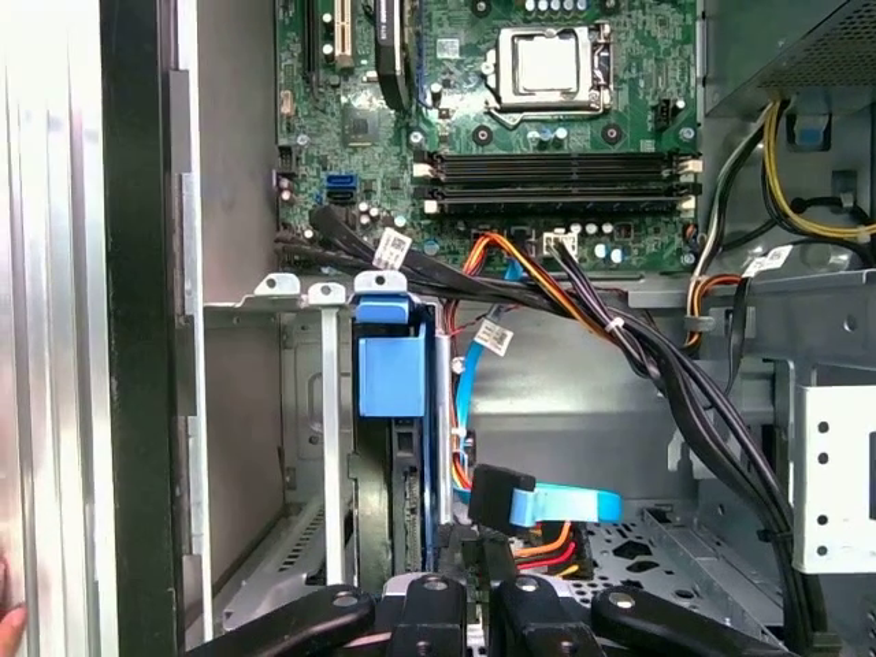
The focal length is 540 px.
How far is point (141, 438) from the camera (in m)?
0.163
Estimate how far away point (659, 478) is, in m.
0.335
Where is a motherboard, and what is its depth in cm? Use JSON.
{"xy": [534, 122], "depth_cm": 31.3}
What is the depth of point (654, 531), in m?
0.303
